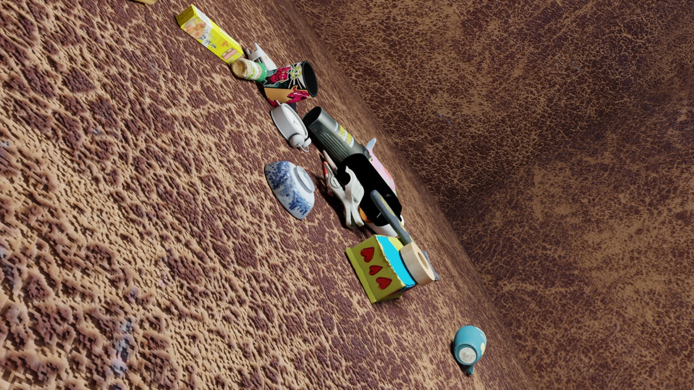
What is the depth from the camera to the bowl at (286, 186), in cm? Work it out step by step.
Edges: (266, 164), (306, 217)
Real span across the view ~ 11.4 cm
Span in the image = sqrt((306 - 266)**2 + (217 - 164)**2) = 66 px
Focal length ~ 500 px
Depth = focal length * real span / span in the image = 500 * 11.4 / 66 = 86.4 cm
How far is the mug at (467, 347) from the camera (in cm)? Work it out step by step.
Edges: (469, 325), (469, 375)
Real span across the view ~ 13.2 cm
Span in the image = 375 - 325 = 50 px
Depth = focal length * real span / span in the image = 500 * 13.2 / 50 = 132.0 cm
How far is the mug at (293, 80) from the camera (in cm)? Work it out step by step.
Edges: (264, 92), (316, 77)
Real span across the view ~ 12.3 cm
Span in the image = sqrt((316 - 264)**2 + (92 - 77)**2) = 54 px
Depth = focal length * real span / span in the image = 500 * 12.3 / 54 = 113.9 cm
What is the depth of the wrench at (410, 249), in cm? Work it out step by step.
Edges: (375, 190), (426, 284)
Real span across the view ~ 24.3 cm
Span in the image = sqrt((426 - 375)**2 + (284 - 190)**2) = 107 px
Depth = focal length * real span / span in the image = 500 * 24.3 / 107 = 113.6 cm
